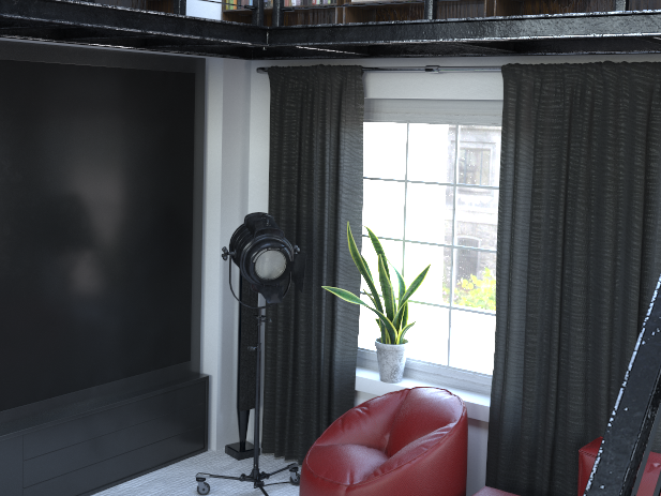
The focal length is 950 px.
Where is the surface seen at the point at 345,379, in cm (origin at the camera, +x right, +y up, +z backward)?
(9, -75, -552)

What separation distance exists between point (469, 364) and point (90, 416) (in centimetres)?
209

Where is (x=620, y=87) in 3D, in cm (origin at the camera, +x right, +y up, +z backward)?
(135, 75, -440)

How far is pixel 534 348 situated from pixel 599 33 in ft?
5.80

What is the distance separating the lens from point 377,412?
16.5 ft

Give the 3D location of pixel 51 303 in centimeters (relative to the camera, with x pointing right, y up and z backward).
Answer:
(-146, -29, -499)

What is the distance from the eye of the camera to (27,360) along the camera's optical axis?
491cm

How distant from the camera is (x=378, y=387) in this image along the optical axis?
17.9 ft

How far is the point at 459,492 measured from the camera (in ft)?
15.2

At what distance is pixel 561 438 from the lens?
4.78 m

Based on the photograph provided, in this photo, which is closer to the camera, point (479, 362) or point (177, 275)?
point (479, 362)

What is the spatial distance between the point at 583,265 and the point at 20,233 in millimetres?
2789

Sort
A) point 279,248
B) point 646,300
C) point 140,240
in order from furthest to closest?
1. point 140,240
2. point 279,248
3. point 646,300

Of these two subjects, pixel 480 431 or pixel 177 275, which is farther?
pixel 177 275

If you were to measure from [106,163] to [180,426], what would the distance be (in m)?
1.68

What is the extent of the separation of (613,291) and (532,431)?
2.76ft

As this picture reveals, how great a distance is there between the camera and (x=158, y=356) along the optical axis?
566 cm

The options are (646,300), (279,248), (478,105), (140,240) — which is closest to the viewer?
(646,300)

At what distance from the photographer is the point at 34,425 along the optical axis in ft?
16.1

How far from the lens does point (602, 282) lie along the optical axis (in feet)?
14.8

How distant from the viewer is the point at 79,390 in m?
5.21

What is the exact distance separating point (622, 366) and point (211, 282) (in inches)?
99.9
